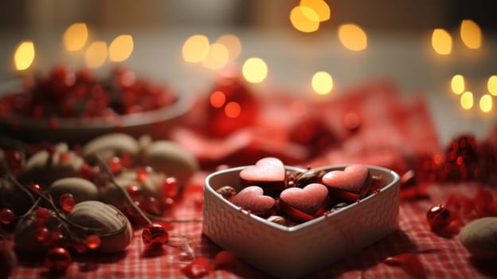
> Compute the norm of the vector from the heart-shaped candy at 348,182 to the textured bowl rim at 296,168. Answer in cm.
5.2
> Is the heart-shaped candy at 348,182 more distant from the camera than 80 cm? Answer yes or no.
no
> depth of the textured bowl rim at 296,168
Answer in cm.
64.4
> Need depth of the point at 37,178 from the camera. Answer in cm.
65.2
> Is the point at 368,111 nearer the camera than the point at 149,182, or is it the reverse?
point at 149,182
